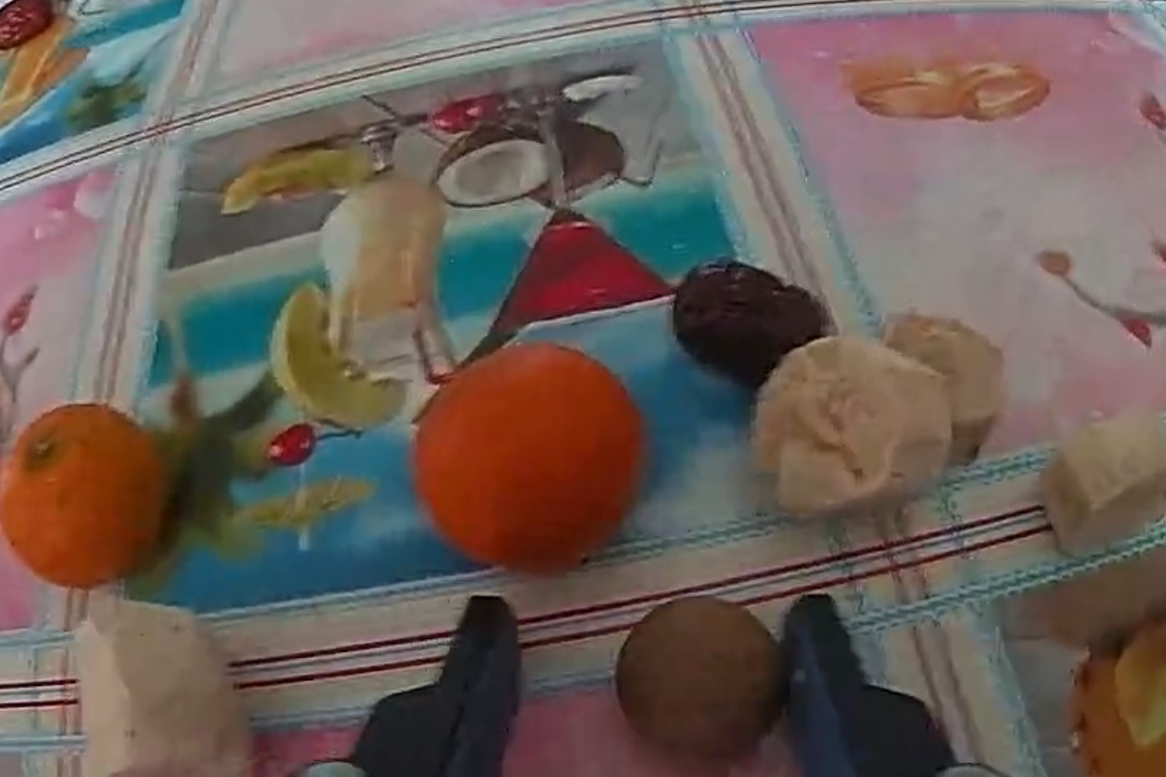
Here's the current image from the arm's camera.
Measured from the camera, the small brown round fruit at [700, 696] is 10.6 cm away.
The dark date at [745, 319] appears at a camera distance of 14.0 cm.
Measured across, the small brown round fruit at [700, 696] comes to 2.3 cm.
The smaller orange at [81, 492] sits 11.8 cm from the camera.
